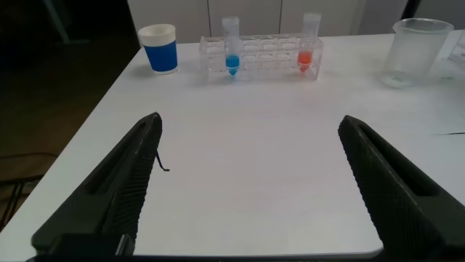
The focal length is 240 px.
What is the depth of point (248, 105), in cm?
42.6
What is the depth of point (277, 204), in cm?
27.6
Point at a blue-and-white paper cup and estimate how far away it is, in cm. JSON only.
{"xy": [157, 35], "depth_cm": 47.1}
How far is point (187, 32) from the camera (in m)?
1.313
